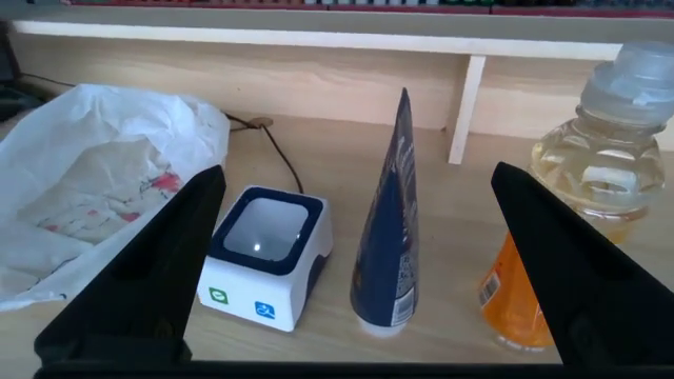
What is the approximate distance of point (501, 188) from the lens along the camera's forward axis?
115mm

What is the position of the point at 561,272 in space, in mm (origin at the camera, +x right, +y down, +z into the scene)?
(57, 21, 87)

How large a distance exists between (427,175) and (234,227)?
0.286m

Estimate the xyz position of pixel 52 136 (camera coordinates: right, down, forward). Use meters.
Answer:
(-0.377, -0.072, 0.454)

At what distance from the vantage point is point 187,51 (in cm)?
61.5

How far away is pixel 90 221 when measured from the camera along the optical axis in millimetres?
424

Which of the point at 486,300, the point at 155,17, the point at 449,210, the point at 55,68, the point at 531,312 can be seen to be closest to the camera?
the point at 531,312

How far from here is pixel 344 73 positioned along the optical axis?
0.570 m

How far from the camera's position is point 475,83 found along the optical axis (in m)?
0.430

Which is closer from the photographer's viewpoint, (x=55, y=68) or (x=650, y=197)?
(x=650, y=197)

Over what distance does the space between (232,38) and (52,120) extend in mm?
257

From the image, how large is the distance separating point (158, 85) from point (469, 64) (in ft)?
1.899

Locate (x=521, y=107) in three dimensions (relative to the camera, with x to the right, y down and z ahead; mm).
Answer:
(281, -126, 524)

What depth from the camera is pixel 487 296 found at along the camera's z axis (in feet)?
0.950

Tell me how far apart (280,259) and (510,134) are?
17.60 inches

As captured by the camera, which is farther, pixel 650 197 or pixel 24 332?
pixel 24 332

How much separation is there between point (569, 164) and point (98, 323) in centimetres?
23.1

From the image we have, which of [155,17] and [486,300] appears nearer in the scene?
[486,300]

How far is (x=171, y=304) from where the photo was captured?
80mm

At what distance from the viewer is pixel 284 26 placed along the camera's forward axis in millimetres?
461

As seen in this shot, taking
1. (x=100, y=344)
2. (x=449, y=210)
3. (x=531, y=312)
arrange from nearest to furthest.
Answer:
1. (x=100, y=344)
2. (x=531, y=312)
3. (x=449, y=210)

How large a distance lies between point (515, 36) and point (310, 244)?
0.341 m

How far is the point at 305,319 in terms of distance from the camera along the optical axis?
0.317 metres
